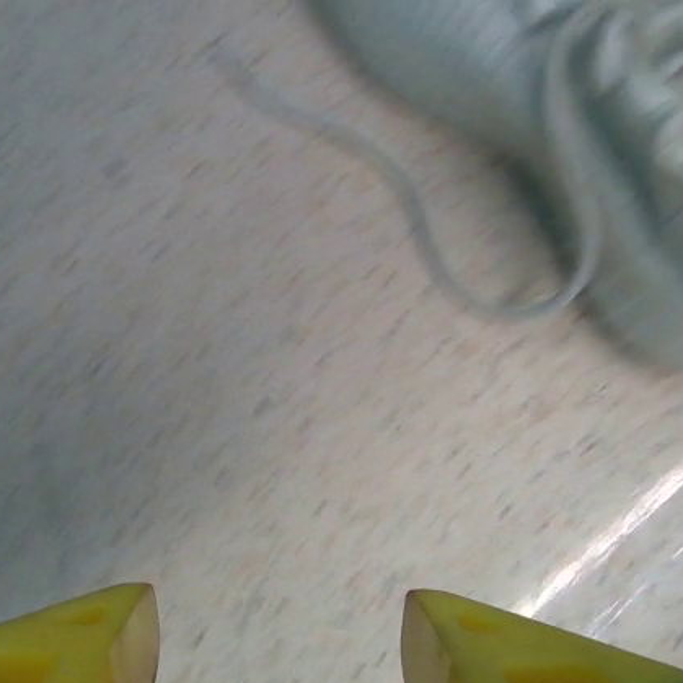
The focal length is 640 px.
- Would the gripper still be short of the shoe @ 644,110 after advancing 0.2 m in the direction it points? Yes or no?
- No
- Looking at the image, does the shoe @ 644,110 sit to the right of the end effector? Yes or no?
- Yes
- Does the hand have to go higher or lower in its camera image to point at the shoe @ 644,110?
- Up
